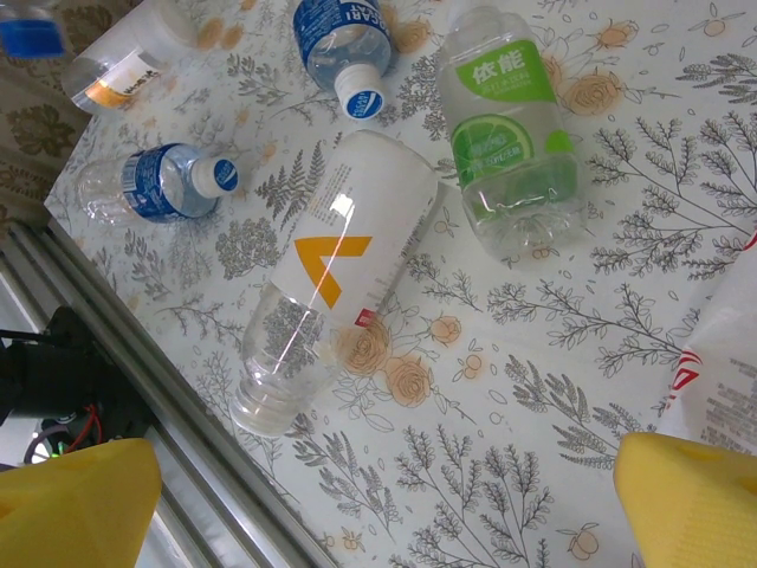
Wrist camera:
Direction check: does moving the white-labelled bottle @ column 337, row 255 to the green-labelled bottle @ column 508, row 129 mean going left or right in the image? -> Right
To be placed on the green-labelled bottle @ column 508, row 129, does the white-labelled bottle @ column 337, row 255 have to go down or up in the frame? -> Up
